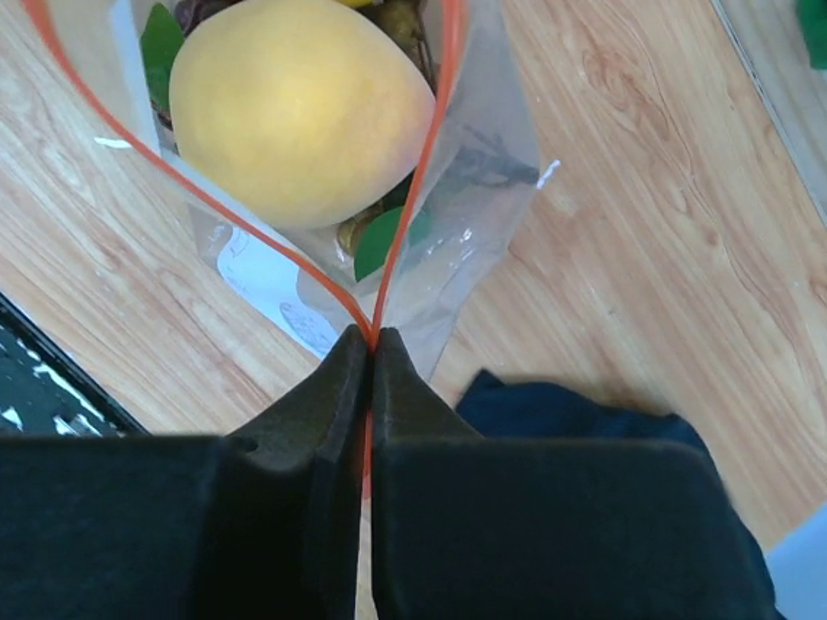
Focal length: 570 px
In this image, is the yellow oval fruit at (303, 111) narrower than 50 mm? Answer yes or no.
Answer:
No.
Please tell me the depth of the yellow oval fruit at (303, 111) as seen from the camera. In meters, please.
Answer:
0.164 m.
